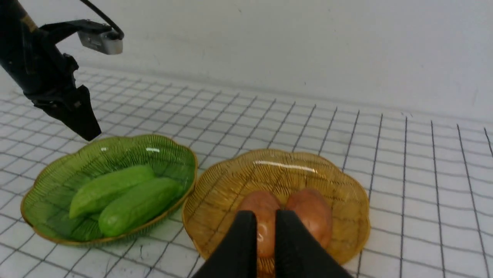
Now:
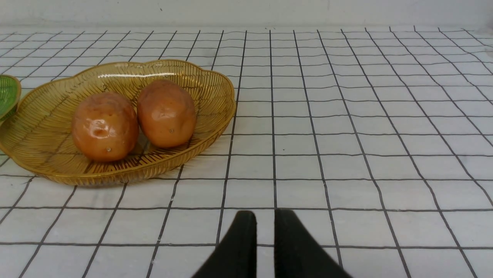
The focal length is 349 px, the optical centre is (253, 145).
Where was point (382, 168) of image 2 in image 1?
out of view
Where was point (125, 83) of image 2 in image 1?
[272, 168]
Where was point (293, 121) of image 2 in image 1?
[422, 244]
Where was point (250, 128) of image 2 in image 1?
[379, 244]
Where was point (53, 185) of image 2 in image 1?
hidden
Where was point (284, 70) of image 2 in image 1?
[418, 175]
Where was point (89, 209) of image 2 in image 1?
out of view
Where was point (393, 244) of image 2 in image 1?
out of view
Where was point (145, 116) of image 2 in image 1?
hidden
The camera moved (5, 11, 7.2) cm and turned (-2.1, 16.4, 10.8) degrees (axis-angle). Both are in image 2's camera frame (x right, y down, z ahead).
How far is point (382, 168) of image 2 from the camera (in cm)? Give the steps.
Match in image 1: out of view, so can't triangulate
Estimated depth ~ 35.6 cm
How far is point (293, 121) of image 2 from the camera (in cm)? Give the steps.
Match in image 1: (422, 244)
Lens distortion: small
Without the rotation = (422, 244) rotated by (2.1, -16.4, -10.8) degrees = (323, 201)
Disparity in y = 201 - 121 = 80 px
Pixels from centre = 201 - 145 = 56 px
Depth = (focal length * move down - pixels from centre * move ahead) / disparity = (349 * 11 - 56 * 7.2) / 80 = (3839 - 403.2) / 80 = 3435.8 / 80 = 42.9 cm
